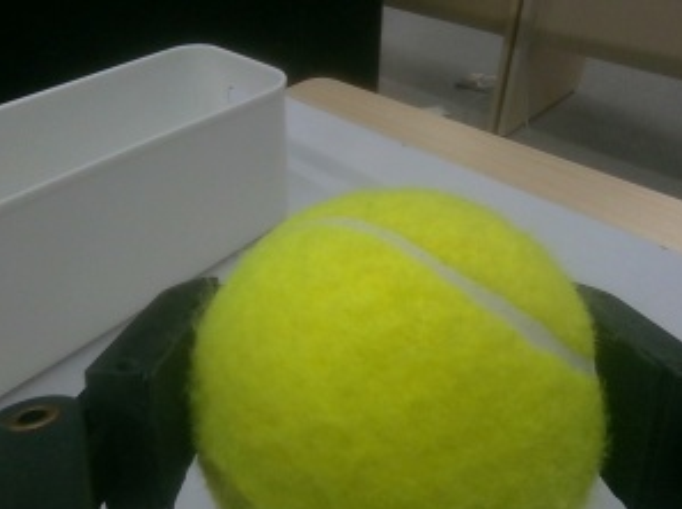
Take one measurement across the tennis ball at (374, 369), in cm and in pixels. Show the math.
Actual size: about 5.8 cm
Opposite edges: (194, 369), (591, 369)
Apparent size = 591 - 194 = 397 px
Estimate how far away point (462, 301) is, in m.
0.065
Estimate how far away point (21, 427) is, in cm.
6.1
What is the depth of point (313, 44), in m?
1.356
